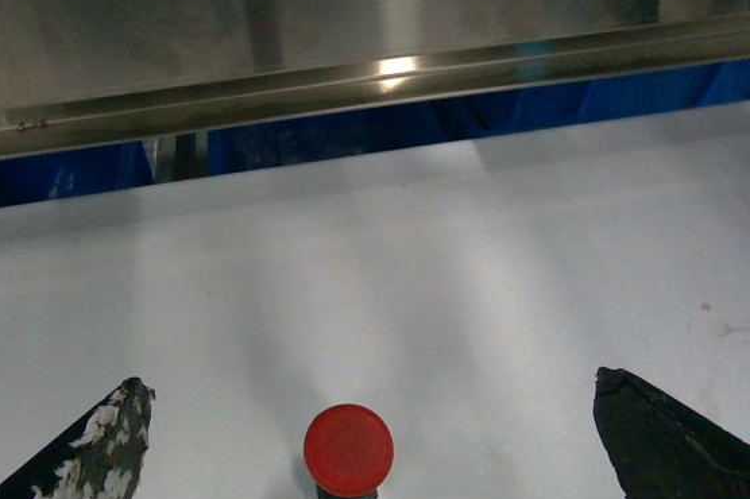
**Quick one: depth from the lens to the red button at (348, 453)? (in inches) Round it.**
9 in

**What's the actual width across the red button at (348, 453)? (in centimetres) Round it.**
4 cm

